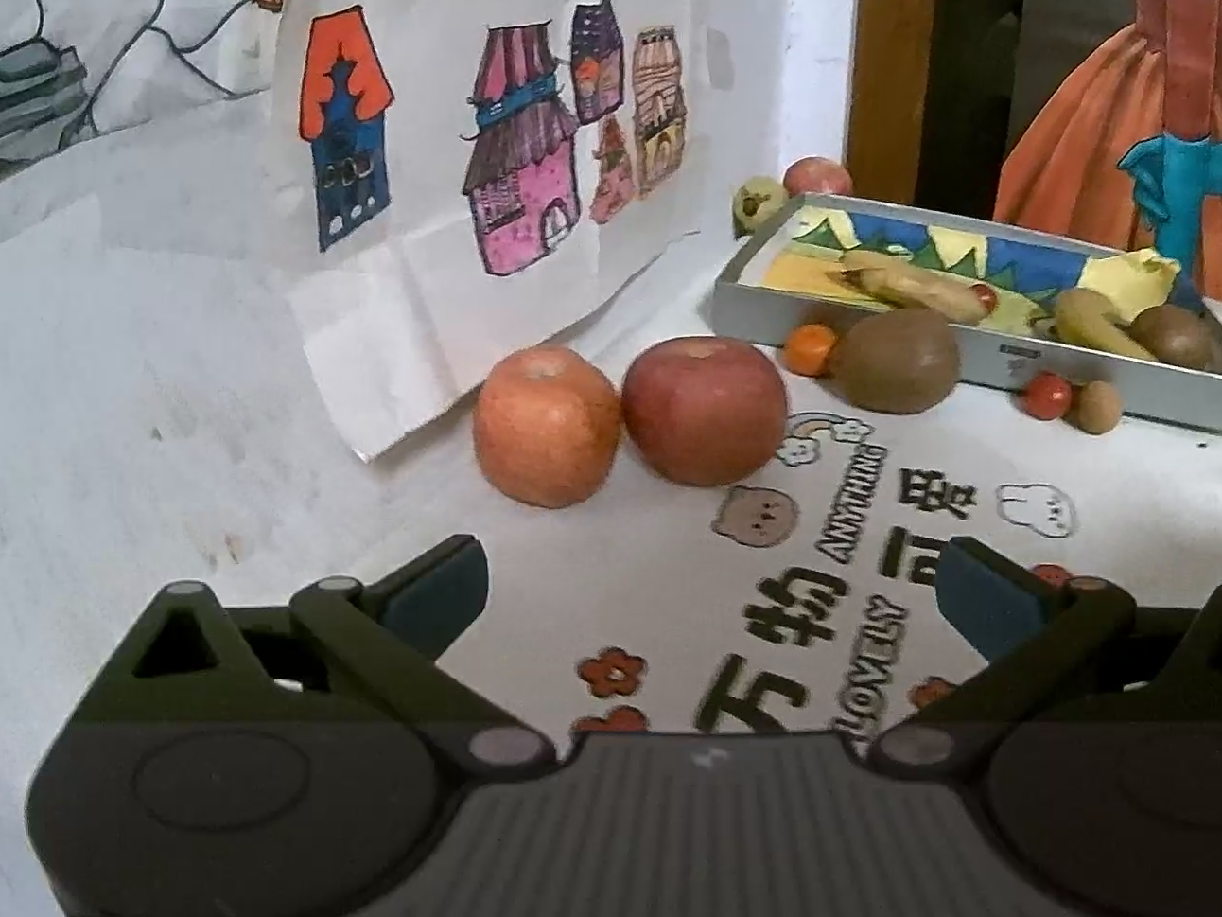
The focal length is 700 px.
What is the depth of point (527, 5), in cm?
26.4
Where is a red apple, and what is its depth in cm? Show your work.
Position in the image: (703, 400)
Edge pixels: (622, 411), (788, 411)
Span in the image = 788 - 622 = 166 px
True span ≈ 6.8 cm
Depth = focal length · true span / span in the image = 700 · 6.8 / 166 = 28.7 cm
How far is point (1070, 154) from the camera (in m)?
0.783
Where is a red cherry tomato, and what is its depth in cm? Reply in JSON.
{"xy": [1049, 396], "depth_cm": 35.3}
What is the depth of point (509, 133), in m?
0.281
